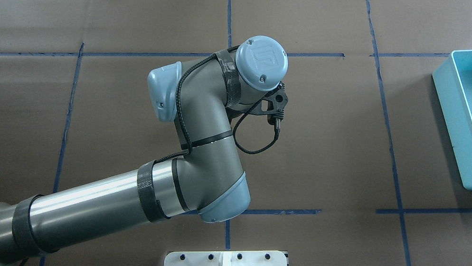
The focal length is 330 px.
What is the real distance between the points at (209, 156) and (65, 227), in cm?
20.7
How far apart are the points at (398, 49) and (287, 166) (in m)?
0.448
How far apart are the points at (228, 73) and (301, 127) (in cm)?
42.3
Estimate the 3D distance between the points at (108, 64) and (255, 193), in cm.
51.0
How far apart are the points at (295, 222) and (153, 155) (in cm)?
36.7
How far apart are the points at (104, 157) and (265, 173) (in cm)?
38.7
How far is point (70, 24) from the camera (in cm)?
93.1
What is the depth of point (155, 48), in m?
0.900
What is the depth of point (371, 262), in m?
0.722
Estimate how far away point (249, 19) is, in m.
0.938
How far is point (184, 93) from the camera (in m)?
0.438
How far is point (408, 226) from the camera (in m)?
0.749
